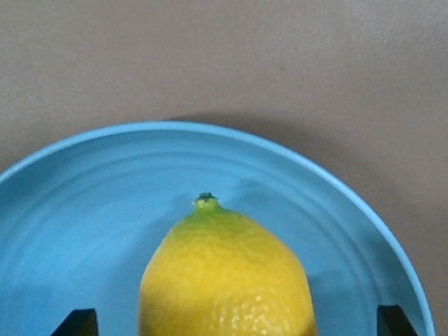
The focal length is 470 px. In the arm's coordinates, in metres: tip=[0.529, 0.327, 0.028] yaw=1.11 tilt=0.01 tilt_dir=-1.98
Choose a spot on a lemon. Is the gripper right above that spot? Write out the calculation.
Lemon: pixel (227, 335)
Spot straight below the gripper: (239, 313)
Error right in the picture ≈ 0.000 m
Error up in the picture ≈ 0.011 m (measured parallel to the ground, though from here the point appears below the landing spot)
Picture right, in the arm's axes = (cos(yaw), sin(yaw)) = (cos(1.11), sin(1.11)) = (0.445, 0.896)
Picture up, in the arm's axes = (-sin(yaw), cos(yaw)) = (-0.896, 0.445)
Move = error right * picture right + error up * picture up = 0.000 * (0.445, 0.896) + 0.011 * (-0.896, 0.445) = (-0.010, 0.005) m
New position = tip + move = (0.529, 0.327) + (-0.010, 0.005) = (0.519, 0.332) m
Distance to move = sqrt((-0.010)^2 + 0.005^2) = 0.011 m
Lined up (within 0.02 m)? 0.011 < 0.02, so yes
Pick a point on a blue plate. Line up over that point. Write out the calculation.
Blue plate: pixel (62, 233)
Spot straight below the gripper: (239, 313)
Error right in the picture ≈ -0.067 m
Error up in the picture ≈ 0.024 m
Picture right, in the arm's axes = (cos(yaw), sin(yaw)) = (cos(1.11), sin(1.11)) = (0.445, 0.896)
Picture up, in the arm's axes = (-sin(yaw), cos(yaw)) = (-0.896, 0.445)
Move = error right * picture right + error up * picture up = -0.067 * (0.445, 0.896) + 0.024 * (-0.896, 0.445) = (-0.051, -0.049) m
New position = tip + move = (0.529, 0.327) + (-0.051, -0.049) = (0.478, 0.278) m
Distance to move = sqrt((-0.051)^2 + (-0.049)^2) = 0.071 m
Lined up before the move (within 0.02 m)? 0.071 >= 0.02, so no
